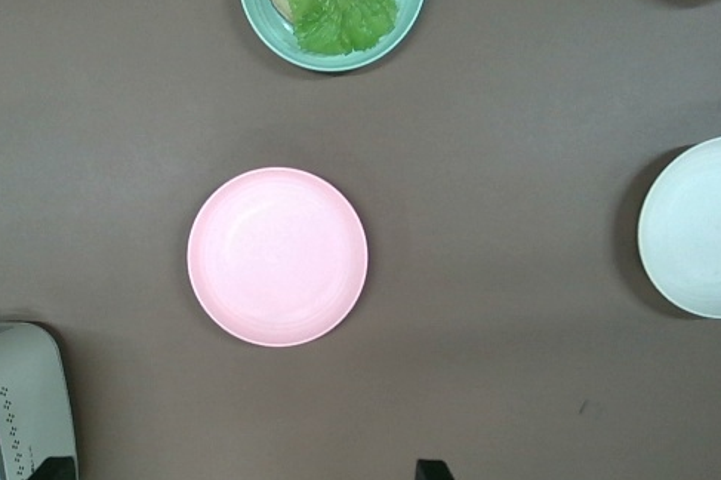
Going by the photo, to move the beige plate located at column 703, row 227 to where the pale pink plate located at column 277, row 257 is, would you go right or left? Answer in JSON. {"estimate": "left"}
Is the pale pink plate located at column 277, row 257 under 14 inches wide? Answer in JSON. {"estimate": true}
